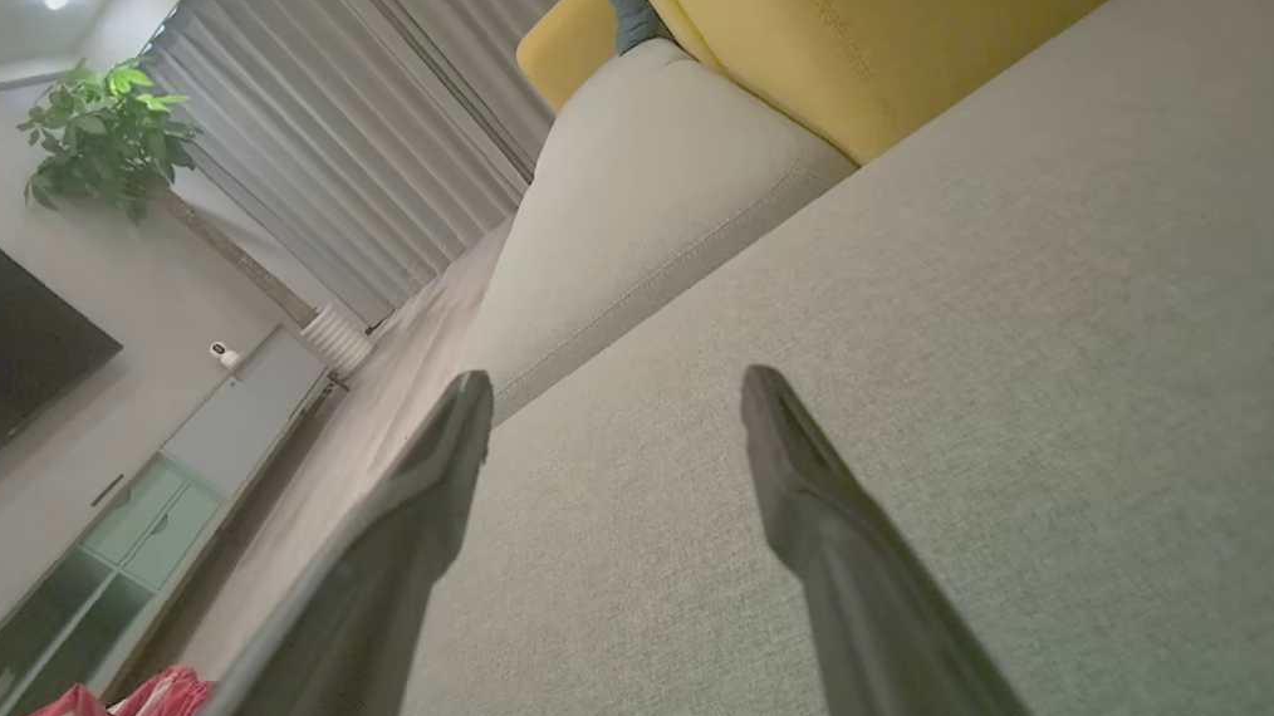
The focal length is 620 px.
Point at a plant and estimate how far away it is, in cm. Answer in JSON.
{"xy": [107, 132], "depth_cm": 289.7}
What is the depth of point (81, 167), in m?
2.923
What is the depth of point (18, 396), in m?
2.239
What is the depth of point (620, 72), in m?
2.028
